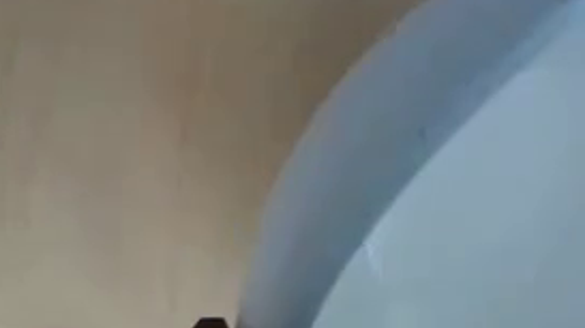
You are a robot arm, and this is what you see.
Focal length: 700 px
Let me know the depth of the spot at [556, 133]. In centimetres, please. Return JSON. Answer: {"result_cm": 13.6}
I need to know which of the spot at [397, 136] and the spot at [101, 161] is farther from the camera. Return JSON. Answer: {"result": "spot at [101, 161]"}
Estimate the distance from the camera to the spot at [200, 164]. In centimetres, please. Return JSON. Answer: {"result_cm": 15.5}
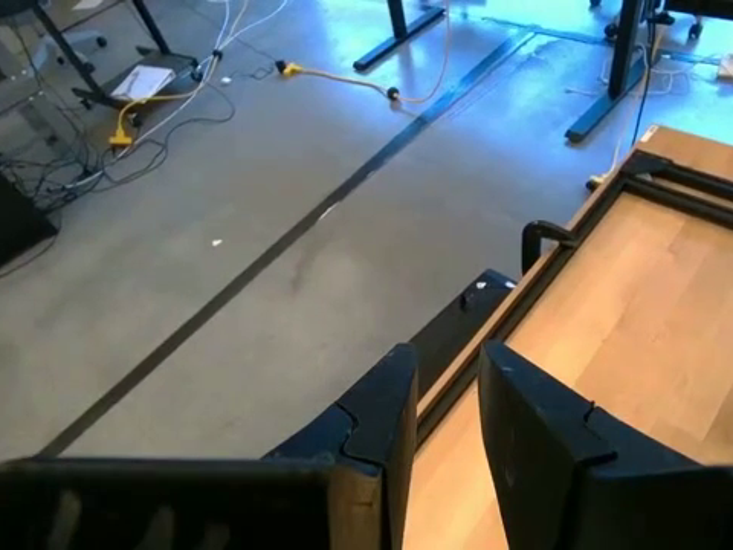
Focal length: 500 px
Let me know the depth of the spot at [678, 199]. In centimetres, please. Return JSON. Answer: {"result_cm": 69.3}
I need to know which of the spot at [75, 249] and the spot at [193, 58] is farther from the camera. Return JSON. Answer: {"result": "spot at [193, 58]"}
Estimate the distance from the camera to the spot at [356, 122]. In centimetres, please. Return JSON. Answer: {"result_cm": 259.0}
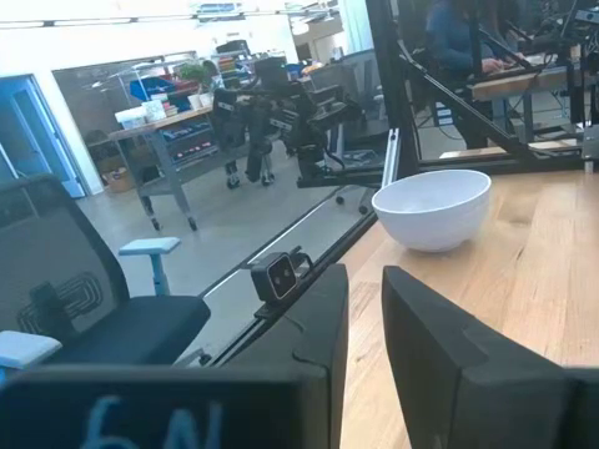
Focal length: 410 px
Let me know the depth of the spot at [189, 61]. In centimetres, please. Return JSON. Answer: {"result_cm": 489.0}
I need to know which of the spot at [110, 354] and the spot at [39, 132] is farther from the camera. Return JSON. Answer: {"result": "spot at [39, 132]"}
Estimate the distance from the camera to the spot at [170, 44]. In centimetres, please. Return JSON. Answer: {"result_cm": 488.8}
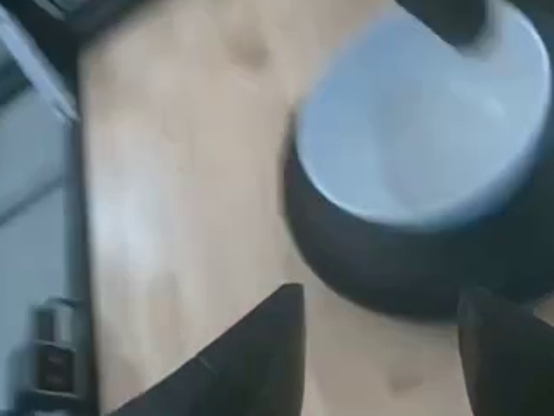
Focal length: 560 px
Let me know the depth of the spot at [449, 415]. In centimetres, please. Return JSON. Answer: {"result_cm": 30.9}
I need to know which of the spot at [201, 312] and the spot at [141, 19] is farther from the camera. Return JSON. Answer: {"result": "spot at [141, 19]"}
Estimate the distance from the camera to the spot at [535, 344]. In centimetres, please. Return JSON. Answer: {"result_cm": 7.4}
